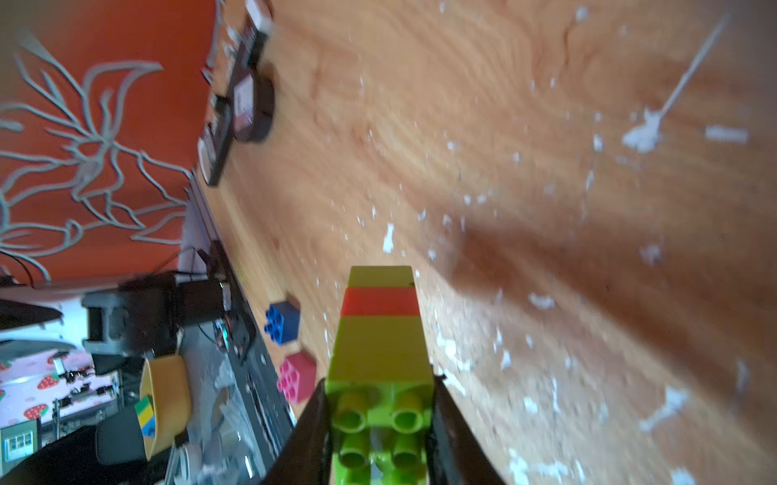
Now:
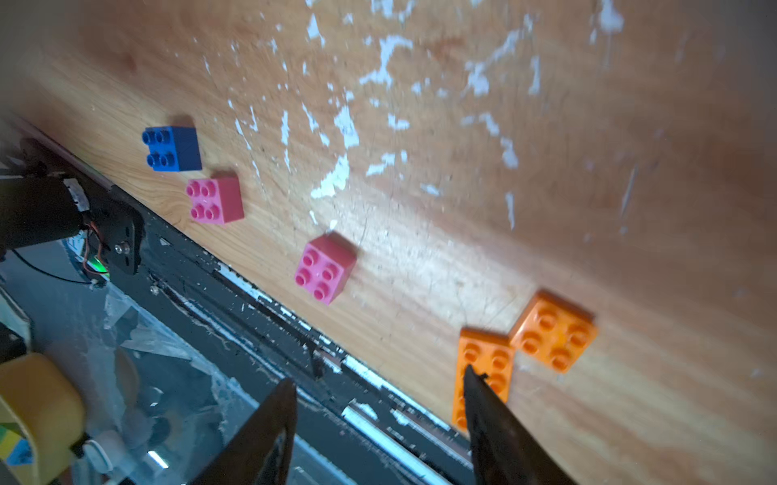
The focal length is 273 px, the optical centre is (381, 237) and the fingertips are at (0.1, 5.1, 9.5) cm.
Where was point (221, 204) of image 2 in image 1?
[297, 390]
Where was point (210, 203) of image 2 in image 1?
[290, 386]
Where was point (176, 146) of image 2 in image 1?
[283, 327]
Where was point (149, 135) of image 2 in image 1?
[270, 312]
